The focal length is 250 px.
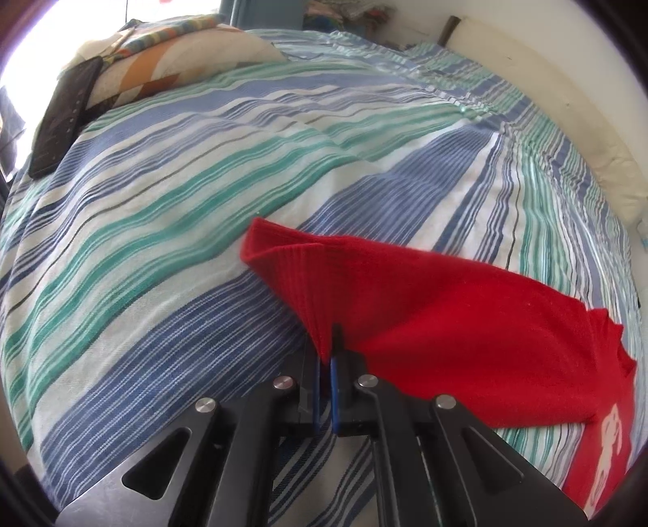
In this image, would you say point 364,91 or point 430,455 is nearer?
point 430,455

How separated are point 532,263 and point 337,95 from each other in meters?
0.274

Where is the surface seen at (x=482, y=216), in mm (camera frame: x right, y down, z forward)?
(137, -45, 176)

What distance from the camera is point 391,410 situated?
0.061m

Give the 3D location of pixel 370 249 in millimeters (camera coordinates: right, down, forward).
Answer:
(24, -9, 116)

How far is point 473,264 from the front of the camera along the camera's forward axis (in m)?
0.127

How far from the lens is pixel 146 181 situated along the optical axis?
11.3 cm

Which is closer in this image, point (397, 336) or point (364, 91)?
point (397, 336)

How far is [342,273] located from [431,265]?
0.049 meters

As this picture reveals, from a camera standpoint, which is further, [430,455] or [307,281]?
[307,281]

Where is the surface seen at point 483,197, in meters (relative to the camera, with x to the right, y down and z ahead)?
(0.155, -0.068, 0.194)

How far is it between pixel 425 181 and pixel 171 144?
0.633 feet

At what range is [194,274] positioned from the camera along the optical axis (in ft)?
0.311

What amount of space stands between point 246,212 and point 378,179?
95mm

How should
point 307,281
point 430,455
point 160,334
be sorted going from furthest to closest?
point 307,281 > point 160,334 > point 430,455

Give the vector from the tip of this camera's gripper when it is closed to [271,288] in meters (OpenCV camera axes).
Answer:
(-0.020, -0.027, -0.029)

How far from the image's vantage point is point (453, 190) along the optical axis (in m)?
0.186

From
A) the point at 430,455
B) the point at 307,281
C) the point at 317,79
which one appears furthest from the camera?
the point at 317,79

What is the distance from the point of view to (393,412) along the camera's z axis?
60 mm

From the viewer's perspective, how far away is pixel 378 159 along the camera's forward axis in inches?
7.23

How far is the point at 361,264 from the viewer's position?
0.369 ft

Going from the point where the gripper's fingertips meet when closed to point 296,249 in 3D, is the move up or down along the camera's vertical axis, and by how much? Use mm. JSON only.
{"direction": "up", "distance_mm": 43}

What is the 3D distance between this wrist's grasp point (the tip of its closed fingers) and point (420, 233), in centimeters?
8.5

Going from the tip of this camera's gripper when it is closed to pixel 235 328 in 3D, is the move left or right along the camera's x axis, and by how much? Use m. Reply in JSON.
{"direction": "left", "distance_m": 0.032}

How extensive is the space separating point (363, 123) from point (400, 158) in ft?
0.193

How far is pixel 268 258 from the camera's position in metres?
0.103

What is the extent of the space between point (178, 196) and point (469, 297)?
0.165 metres
